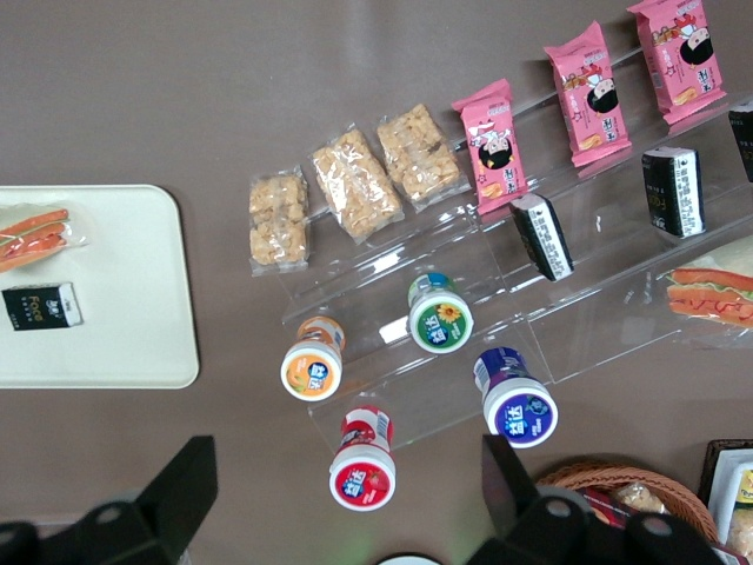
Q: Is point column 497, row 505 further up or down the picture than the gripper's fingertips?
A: down
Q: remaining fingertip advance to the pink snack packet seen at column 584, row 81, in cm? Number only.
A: 30.8
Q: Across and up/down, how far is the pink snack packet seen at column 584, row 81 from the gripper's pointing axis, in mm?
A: right by 203 / up by 210
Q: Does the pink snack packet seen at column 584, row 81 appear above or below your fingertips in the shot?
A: above
